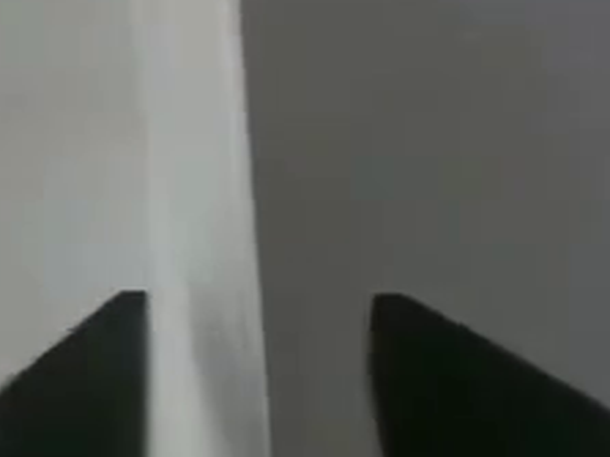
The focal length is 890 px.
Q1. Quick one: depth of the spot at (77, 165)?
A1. ~136 mm

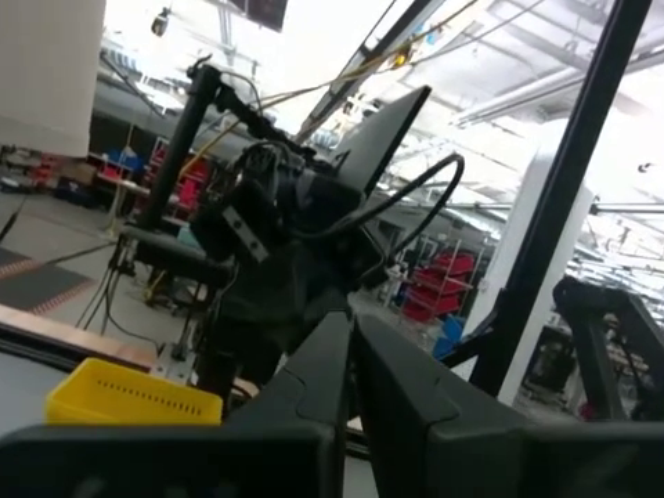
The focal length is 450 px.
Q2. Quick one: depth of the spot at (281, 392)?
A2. ~66 mm

